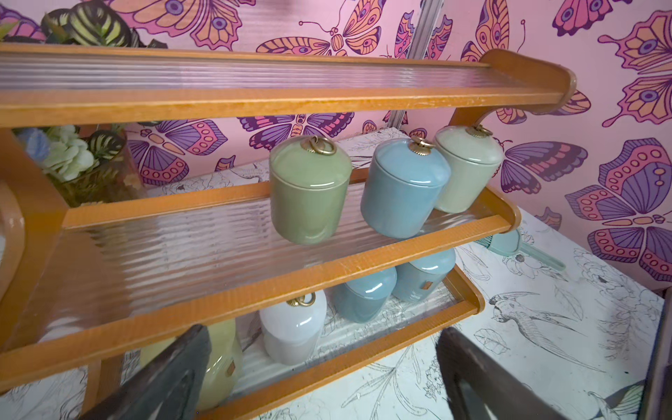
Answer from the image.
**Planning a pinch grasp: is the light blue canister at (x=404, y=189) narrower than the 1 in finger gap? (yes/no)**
No

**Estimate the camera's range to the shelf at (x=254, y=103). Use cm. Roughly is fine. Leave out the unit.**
13

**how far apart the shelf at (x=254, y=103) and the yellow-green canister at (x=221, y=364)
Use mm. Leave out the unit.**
210

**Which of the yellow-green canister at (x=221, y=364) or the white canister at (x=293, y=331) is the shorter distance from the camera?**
yellow-green canister

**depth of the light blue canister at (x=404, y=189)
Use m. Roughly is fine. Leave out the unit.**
0.22

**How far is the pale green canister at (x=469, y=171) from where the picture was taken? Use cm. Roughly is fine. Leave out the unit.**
26

